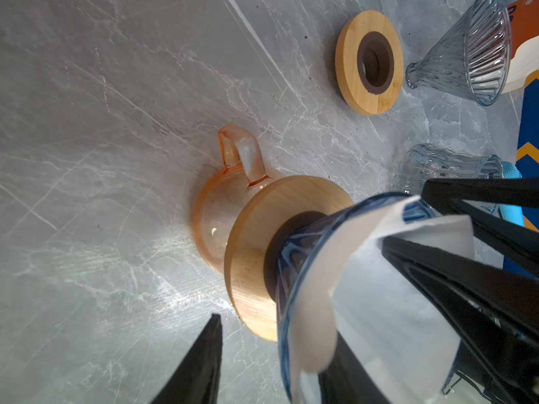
Which sideways move, left or right, lines the gripper up with the white paper coffee filter near (392, 279)?
Answer:
right
To reach the white paper coffee filter near (392, 279), does the wooden collar near (262, 245) need to go left or right, judging by the image?
Answer:
right
